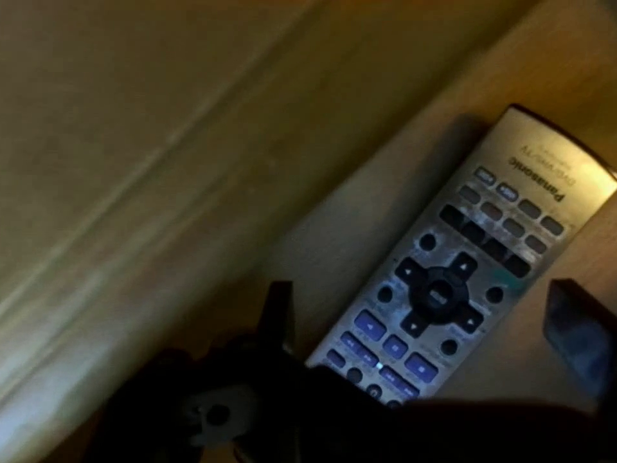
What's the z-distance of the surface at (x=171, y=210) from the camera, in millimetres?
65 mm.
Along the viewing direction, how far away is the drawer wall at (x=112, y=160), in millimetres?
63 mm.
dist the surface at (x=171, y=210) to the remote at (x=440, y=290), in millimetres?
137 mm.
From the surface at (x=473, y=88), how far is the surface at (x=551, y=319), in millimetres?
104 mm.
the depth at the remote at (x=440, y=290), in millimetres?
180 mm.
Give the depth of the surface at (x=526, y=25) relative to the camera. Answer in millimetres.
197 mm.
Need the farther of the surface at (x=283, y=47) and the surface at (x=432, y=145) from the camera.
The surface at (x=432, y=145).
